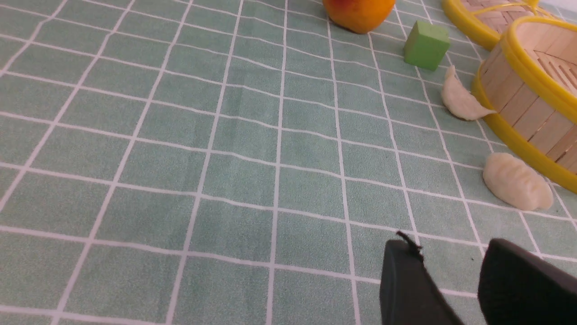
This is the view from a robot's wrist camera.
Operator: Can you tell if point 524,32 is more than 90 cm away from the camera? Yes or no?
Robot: no
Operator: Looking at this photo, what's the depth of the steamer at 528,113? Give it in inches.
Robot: Approximately 14.2 in.
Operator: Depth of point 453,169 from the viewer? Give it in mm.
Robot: Its depth is about 336 mm.
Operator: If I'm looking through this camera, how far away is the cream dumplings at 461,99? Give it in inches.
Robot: Maybe 15.3 in.
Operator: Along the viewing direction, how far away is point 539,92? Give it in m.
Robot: It's about 0.348 m away.
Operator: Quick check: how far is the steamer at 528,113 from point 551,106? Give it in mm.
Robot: Close to 21 mm.
